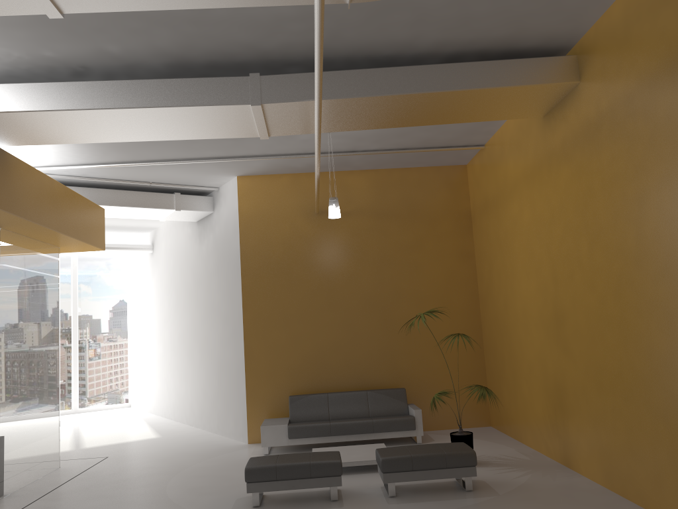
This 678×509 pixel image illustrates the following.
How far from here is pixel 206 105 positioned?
19.0ft

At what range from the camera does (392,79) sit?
19.4ft

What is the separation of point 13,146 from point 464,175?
705 centimetres

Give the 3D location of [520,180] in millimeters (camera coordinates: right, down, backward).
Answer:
(2414, -984, -7827)

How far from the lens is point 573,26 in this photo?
566 cm

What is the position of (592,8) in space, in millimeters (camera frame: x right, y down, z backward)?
(2311, -2239, -5358)

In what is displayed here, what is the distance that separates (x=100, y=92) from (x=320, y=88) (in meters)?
2.34

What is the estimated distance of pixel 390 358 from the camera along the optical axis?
32.4 ft

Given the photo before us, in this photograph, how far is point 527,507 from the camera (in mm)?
5483

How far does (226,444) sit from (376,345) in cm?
296

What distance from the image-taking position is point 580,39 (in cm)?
593

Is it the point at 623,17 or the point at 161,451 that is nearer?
the point at 623,17

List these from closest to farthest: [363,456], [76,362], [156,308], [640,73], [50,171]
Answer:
[640,73], [363,456], [50,171], [156,308], [76,362]

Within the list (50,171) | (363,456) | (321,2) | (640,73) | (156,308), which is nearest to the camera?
(321,2)

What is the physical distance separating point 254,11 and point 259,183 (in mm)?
5239

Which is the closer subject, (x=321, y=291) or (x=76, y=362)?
(x=321, y=291)

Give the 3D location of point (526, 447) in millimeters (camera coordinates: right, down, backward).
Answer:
(2565, 2638, -8025)

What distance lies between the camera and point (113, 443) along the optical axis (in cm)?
1047

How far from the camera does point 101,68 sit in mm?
5912

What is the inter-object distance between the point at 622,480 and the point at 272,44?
17.5ft

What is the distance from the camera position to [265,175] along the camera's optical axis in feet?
33.5

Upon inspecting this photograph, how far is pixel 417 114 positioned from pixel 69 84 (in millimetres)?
3586

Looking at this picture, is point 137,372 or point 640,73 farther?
point 137,372
